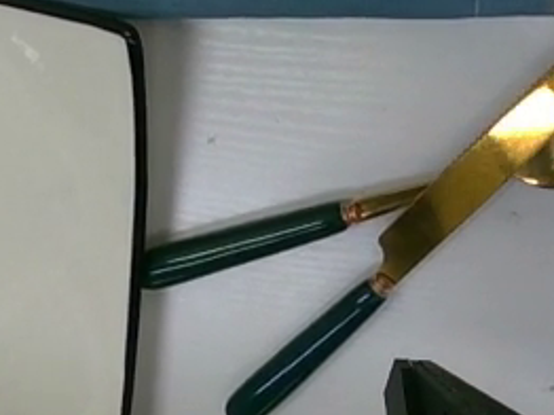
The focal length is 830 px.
Q: I need to know which of pixel (271, 13) and the knife @ (316, 350) is farther from the camera.
A: the knife @ (316, 350)
Q: Calculate the distance from the knife @ (316, 350) to the fork @ (284, 231).
A: 4.5 cm
Q: Tell me which of pixel (9, 316) and pixel (136, 221) is more distant from the lens.
A: pixel (9, 316)
Q: How much farther into the scene does pixel (26, 411) lie than pixel (358, 210)?
A: 7.5 cm
Q: Given 20 cm, is the fork @ (284, 231) nearer the camera than that? Answer yes or no.
A: no
Q: What distance separates pixel (136, 221) from pixel (356, 68)?
A: 9.0 cm
Q: Depth to pixel (356, 68), please.
A: 26.3 cm
Q: Quick one: depth of pixel (142, 246)?
A: 29.9 cm
